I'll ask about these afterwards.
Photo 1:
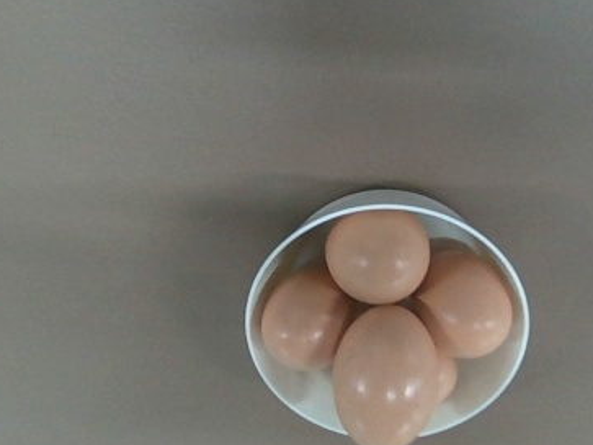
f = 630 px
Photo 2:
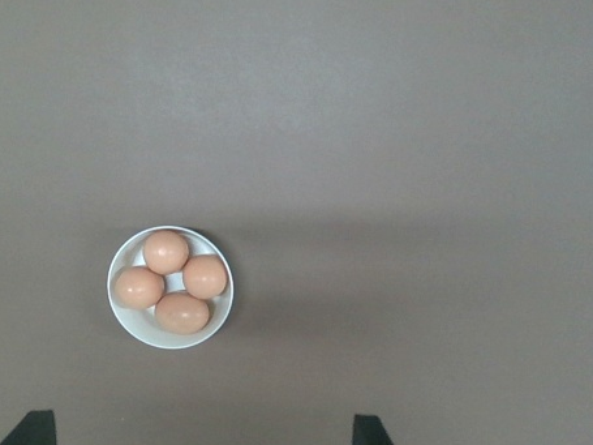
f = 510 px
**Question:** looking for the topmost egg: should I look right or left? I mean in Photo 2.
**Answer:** Left.

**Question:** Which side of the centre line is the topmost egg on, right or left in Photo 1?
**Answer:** Right.

